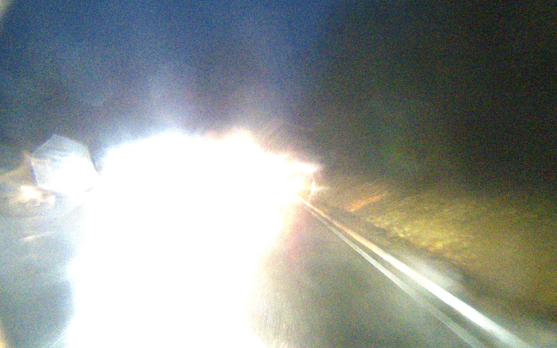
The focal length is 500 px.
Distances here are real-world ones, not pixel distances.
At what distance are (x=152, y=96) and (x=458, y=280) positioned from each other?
55.8 m

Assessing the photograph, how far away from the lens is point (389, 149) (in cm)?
2833

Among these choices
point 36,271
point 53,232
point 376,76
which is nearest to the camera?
point 36,271

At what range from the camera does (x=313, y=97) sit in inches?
1909

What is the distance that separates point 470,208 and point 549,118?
10.9 feet

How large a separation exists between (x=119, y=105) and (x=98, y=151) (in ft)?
17.9

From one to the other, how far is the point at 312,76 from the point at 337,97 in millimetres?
15443

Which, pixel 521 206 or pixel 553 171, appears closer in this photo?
pixel 521 206

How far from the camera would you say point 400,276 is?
7762 millimetres

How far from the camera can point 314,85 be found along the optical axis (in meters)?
50.3

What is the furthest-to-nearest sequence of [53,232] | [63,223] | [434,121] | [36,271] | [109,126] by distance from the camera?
1. [109,126]
2. [434,121]
3. [63,223]
4. [53,232]
5. [36,271]

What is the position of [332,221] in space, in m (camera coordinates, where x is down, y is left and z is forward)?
(1.55, -1.87, 17.12)

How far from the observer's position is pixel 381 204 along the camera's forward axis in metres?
18.2

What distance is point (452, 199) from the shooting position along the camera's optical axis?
12742 mm

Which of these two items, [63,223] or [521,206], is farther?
[63,223]

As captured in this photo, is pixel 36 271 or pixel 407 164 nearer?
pixel 36 271

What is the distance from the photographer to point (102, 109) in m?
57.2

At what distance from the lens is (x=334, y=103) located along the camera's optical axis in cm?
3551

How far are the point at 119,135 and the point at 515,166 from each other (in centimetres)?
5138

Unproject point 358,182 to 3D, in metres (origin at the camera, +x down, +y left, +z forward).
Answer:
(0.47, -5.06, 31.30)

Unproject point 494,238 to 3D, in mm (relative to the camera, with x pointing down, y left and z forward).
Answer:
(1066, -3726, 8536)

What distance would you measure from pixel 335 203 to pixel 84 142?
14119 mm

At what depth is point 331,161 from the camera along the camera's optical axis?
54.1 meters
